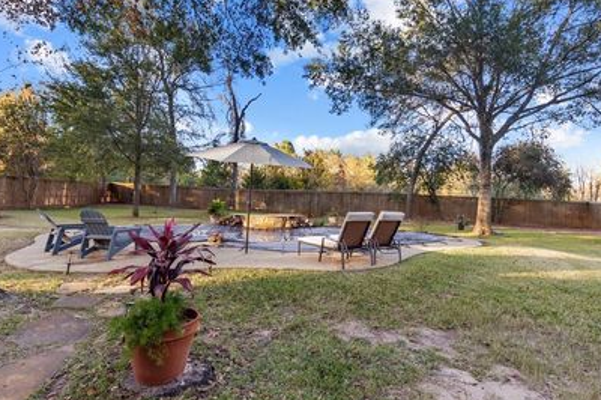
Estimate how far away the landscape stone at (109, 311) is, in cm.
382.8
